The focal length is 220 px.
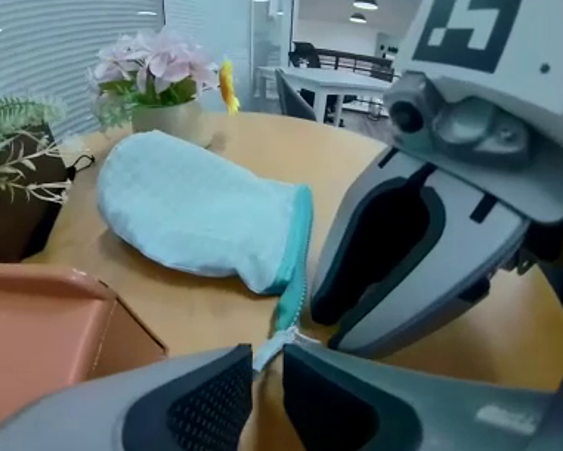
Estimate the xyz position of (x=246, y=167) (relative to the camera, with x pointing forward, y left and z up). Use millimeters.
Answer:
(304, 49, 81)

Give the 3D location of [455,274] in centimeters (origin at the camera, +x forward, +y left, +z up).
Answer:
(6.9, -6.4, -1.7)

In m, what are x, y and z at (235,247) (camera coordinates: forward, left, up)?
(0.148, 0.031, -0.015)

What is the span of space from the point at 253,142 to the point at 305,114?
0.57 meters

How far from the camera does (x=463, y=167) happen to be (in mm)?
79

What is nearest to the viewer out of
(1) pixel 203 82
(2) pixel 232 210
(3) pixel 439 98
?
(3) pixel 439 98

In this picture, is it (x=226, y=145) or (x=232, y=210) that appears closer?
(x=232, y=210)

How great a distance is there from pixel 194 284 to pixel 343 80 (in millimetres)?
1467

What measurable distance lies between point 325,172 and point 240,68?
67.44 inches

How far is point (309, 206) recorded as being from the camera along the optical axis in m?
0.21

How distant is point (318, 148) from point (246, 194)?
22.1 cm

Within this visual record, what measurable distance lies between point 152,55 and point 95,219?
0.20 metres

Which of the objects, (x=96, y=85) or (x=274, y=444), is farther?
(x=96, y=85)

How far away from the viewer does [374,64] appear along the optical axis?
10.063ft

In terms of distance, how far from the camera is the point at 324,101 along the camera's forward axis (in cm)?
123.4

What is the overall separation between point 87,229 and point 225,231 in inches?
6.46

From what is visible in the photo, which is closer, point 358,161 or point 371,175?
point 371,175

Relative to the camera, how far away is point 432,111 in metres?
0.08

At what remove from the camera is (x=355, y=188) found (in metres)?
0.14

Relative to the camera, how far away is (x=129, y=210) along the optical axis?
147 mm

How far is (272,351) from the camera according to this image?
123 millimetres

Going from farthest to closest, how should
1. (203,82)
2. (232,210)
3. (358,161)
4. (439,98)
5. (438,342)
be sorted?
1. (358,161)
2. (203,82)
3. (232,210)
4. (438,342)
5. (439,98)

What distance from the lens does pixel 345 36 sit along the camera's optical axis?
3.56 meters
